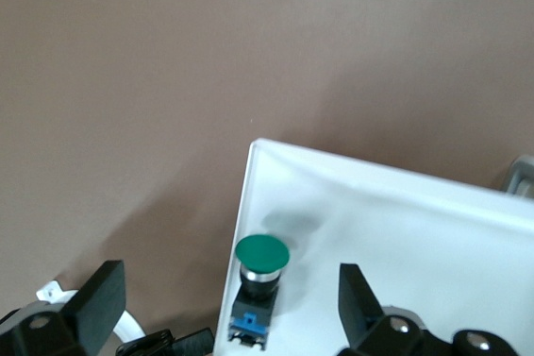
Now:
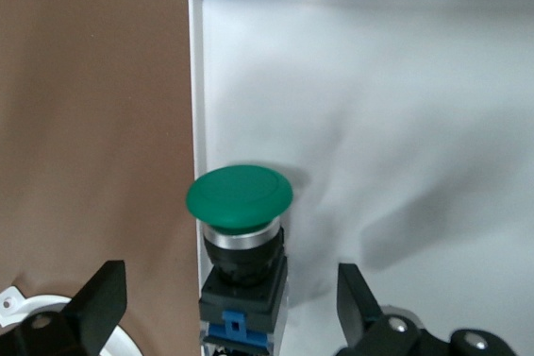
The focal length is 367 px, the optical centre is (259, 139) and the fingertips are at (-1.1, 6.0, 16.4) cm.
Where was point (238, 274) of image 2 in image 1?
[256, 293]
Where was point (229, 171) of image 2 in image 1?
[257, 238]
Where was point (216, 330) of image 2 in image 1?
[238, 322]
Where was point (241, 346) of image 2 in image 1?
[249, 332]
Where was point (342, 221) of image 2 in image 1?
[313, 272]
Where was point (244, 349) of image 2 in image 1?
[251, 334]
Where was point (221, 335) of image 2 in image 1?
[239, 325]
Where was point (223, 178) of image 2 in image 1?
[255, 242]
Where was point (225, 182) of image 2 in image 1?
[257, 245]
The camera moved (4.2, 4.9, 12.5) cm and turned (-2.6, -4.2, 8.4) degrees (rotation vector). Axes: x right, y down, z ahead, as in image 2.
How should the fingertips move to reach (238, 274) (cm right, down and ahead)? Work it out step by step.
In image 1: (256, 293)
Lens distortion: small
Without the rotation = (256, 293) rotated by (2.6, 4.2, -8.4) degrees = (304, 271)
Shift in x = 304 − 238 = 66 px
Pixels from centre = 304 − 259 = 45 px
Depth = (focal length × move right − pixels from centre × move ahead) ÷ shift = (367 × 4.2 − 45 × 12.5) ÷ 66 = (1541.4 − 562.5) ÷ 66 = 978.9 ÷ 66 = 14.8 cm
Right of the camera = (x − centre x) × depth ÷ focal length = (238 − 259) × 14.8 ÷ 367 = -0.8 cm
Down from the camera = (y − centre y) × depth ÷ focal length = (274 − 139) × 14.8 ÷ 367 = 5.4 cm
From the fingertips = (right, down, depth) − fingertips = (-0.8, 5.4, 14.8) − (-1.1, 6.0, 16.4) = (0.3, -0.6, -1.6) cm
Would the fingertips close on that exact spot? yes
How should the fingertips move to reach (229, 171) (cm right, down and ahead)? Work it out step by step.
In image 1: (257, 238)
Lens distortion: small
Without the rotation = (257, 238) rotated by (2.6, 4.2, -8.4) degrees = (297, 218)
Shift in x = 297 − 229 = 68 px
Pixels from centre = 297 − 259 = 38 px
Depth = (focal length × move right − pixels from centre × move ahead) ÷ shift = (367 × 4.2 − 38 × 12.5) ÷ 68 = (1541.4 − 475) ÷ 68 = 1066.4 ÷ 68 = 15.7 cm
Right of the camera = (x − centre x) × depth ÷ focal length = (229 − 259) × 15.7 ÷ 367 = -1.3 cm
Down from the camera = (y − centre y) × depth ÷ focal length = (171 − 139) × 15.7 ÷ 367 = 1.4 cm
From the fingertips = (right, down, depth) − fingertips = (-1.3, 1.4, 15.7) − (-1.1, 6.0, 16.4) = (-0.2, -4.6, -0.7) cm
Would the fingertips close on that exact spot? no
